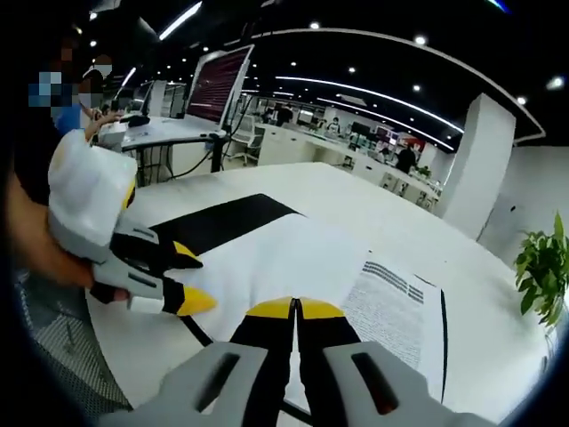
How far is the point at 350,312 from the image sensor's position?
0.20 metres

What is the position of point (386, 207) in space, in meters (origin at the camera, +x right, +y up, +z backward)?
(0.359, 0.039, -0.652)

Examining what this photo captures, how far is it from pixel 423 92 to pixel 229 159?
456.2cm

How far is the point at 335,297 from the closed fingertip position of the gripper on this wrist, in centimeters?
11.6

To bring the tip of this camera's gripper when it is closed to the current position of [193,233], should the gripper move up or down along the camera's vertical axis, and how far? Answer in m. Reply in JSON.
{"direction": "up", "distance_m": 0.036}

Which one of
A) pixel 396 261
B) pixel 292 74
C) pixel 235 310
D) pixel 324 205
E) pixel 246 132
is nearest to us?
pixel 235 310

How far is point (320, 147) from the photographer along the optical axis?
2.96 meters

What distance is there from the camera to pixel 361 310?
0.21 meters

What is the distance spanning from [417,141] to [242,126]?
225.51 inches

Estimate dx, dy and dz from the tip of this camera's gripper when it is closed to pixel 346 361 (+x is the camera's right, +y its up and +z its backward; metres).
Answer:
(0.015, 0.012, 0.077)

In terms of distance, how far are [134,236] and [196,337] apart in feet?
0.39

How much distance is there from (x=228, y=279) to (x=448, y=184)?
3.19 m

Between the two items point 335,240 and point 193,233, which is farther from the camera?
point 335,240

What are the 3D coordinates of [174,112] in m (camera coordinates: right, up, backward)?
(-3.365, 3.019, -3.977)

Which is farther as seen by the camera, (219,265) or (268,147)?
(268,147)

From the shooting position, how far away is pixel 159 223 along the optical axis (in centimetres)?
26.6

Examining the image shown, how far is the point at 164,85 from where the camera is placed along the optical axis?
135.01 inches

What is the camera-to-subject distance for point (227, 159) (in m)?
3.10

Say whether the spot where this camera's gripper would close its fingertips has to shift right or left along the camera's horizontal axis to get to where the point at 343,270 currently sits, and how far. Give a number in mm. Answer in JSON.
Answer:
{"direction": "right", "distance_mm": 75}

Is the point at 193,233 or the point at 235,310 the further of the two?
the point at 193,233

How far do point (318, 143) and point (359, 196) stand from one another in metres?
2.03

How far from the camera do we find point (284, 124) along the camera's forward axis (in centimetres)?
405.7

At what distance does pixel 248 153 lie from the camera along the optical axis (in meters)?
3.17

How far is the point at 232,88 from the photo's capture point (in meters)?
0.35

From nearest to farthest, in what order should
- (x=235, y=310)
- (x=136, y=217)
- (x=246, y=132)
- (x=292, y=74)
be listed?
1. (x=235, y=310)
2. (x=136, y=217)
3. (x=246, y=132)
4. (x=292, y=74)

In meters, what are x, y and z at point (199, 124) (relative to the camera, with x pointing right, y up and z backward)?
(-0.269, 0.272, -0.448)

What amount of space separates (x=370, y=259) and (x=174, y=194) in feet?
1.41
